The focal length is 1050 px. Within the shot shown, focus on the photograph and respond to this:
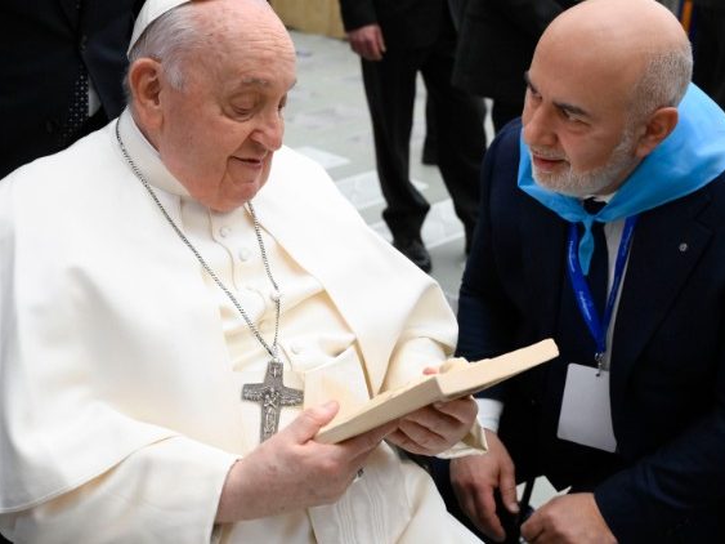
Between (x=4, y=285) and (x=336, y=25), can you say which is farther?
(x=336, y=25)

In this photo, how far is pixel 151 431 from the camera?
1803mm

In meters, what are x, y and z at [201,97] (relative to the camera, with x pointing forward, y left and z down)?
(1.85, 0.28, -0.31)

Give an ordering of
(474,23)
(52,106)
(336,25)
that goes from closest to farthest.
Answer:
(52,106)
(474,23)
(336,25)

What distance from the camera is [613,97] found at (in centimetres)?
202

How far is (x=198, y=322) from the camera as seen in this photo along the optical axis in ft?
6.24

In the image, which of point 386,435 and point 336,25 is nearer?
point 386,435

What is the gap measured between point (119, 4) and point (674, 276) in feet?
4.75

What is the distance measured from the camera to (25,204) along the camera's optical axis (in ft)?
6.23

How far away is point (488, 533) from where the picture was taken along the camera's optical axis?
2352 mm

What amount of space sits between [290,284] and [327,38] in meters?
8.19

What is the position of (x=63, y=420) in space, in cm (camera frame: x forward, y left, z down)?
(177, 50, 25)

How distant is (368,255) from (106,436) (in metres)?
0.72

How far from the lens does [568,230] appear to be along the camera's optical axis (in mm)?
2307

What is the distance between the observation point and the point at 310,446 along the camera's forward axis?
5.65ft

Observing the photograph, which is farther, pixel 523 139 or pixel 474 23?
pixel 474 23

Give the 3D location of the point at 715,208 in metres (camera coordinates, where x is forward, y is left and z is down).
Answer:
(2.10, -0.71, -0.13)

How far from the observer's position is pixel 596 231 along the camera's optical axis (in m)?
2.27

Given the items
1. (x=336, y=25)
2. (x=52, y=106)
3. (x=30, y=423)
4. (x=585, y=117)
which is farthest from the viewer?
(x=336, y=25)

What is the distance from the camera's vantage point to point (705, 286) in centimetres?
213

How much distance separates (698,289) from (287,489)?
96 cm

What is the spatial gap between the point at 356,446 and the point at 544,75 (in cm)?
84

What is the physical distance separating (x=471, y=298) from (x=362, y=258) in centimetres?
48
